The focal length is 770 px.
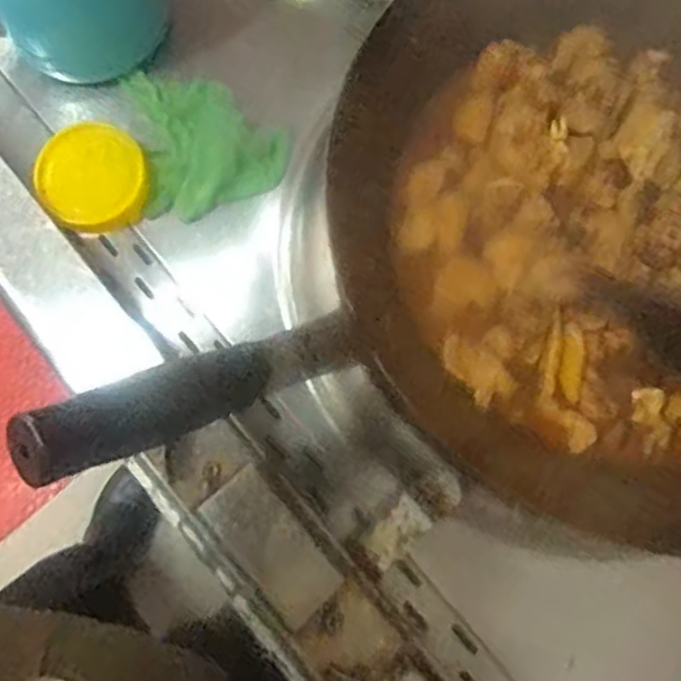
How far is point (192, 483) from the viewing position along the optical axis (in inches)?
20.82

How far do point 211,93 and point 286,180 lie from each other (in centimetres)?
10.1

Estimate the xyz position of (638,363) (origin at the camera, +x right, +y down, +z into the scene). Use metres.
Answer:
(0.195, 0.010, 0.534)

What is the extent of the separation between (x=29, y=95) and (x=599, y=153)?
19.75 inches

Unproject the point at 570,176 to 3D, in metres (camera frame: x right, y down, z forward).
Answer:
(0.153, -0.114, 0.520)

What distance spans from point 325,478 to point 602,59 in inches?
14.99

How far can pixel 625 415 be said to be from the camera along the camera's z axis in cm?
53.1

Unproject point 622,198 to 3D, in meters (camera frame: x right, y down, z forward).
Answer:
(0.192, -0.102, 0.538)

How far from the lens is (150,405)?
345 millimetres

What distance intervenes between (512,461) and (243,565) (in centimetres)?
19.6

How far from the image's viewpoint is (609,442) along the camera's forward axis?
1.739 feet

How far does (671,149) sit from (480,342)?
0.186m

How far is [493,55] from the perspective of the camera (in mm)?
543

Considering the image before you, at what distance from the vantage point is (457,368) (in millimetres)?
516

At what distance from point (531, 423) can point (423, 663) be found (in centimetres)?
21.1

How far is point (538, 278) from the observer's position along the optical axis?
19.97 inches

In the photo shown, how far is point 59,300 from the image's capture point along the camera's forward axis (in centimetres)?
59.3

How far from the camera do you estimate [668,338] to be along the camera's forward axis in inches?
21.07
